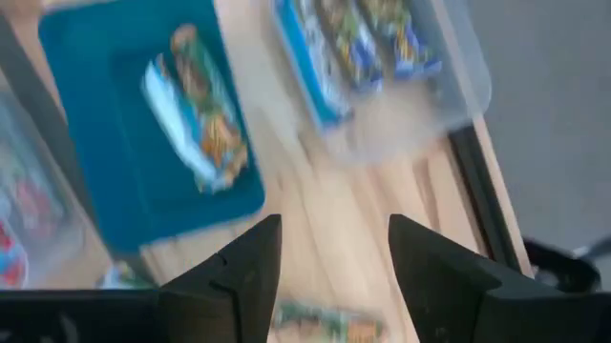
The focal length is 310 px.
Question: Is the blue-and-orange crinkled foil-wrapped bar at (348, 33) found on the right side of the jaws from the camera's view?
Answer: Yes

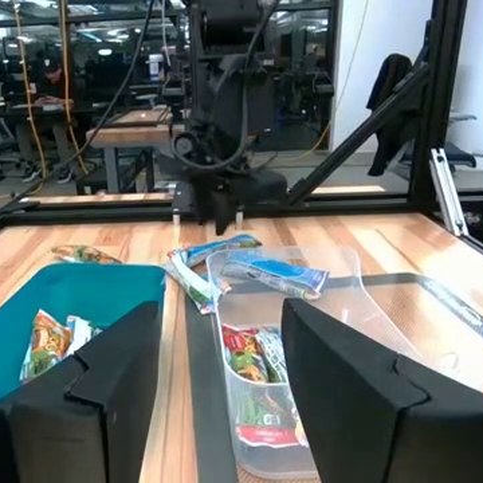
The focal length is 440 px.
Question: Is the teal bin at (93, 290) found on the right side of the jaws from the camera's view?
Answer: No

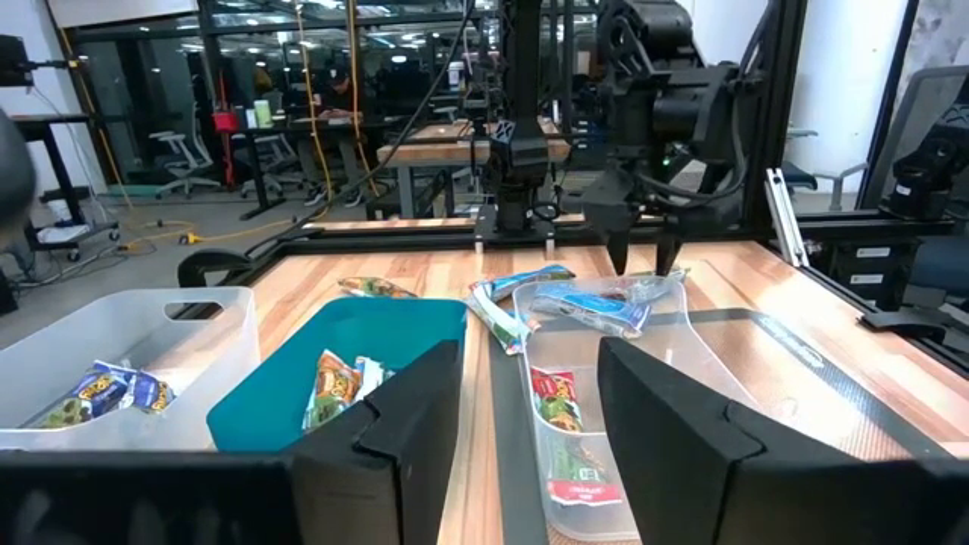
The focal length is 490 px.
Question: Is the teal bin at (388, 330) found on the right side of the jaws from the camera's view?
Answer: No

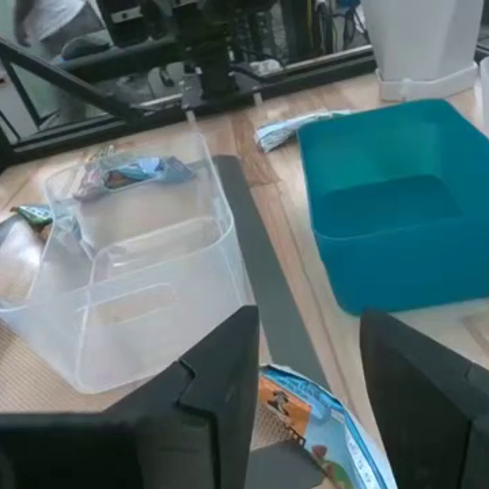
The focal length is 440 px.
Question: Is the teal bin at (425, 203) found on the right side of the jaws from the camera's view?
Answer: Yes

